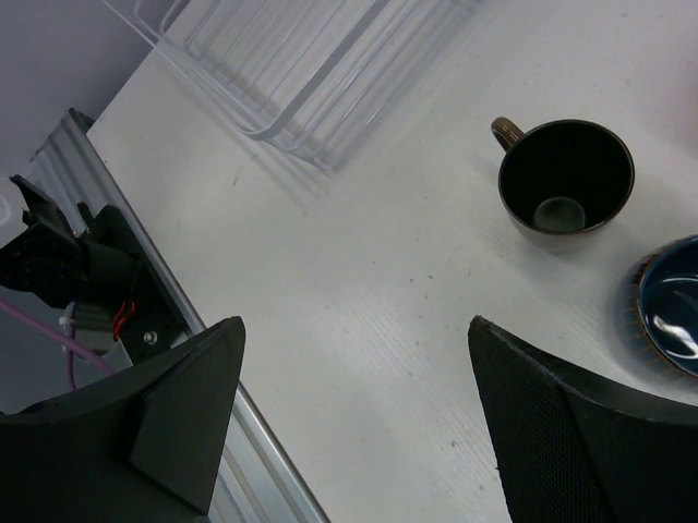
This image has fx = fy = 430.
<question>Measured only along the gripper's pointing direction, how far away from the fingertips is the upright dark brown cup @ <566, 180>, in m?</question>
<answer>About 0.14 m along the axis.</answer>
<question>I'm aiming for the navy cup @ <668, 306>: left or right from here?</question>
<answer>Right!</answer>
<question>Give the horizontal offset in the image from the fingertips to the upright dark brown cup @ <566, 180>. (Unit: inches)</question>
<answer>5 in right, roughly.</answer>
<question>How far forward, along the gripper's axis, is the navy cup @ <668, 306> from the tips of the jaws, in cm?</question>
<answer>7 cm.</answer>
